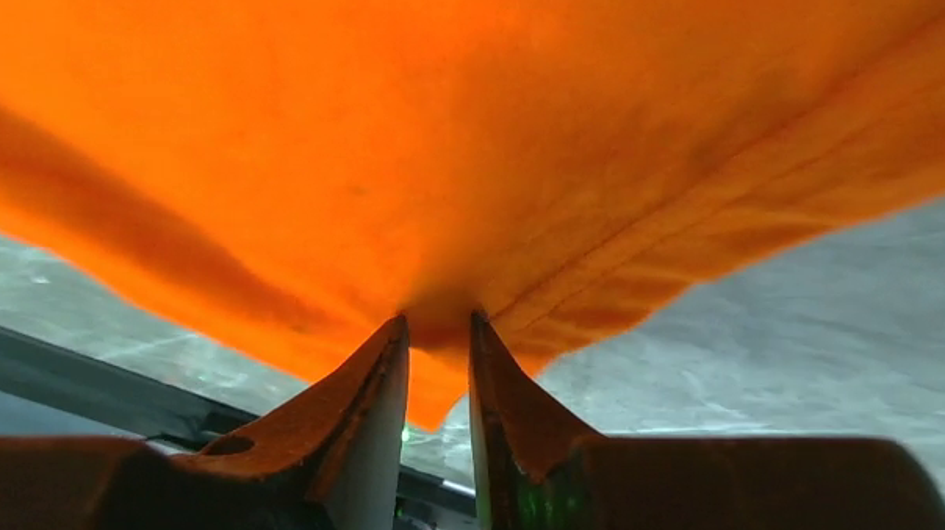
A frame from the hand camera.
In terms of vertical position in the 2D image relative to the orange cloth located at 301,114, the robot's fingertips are further down.
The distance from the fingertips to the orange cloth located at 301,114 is 67 millimeters.
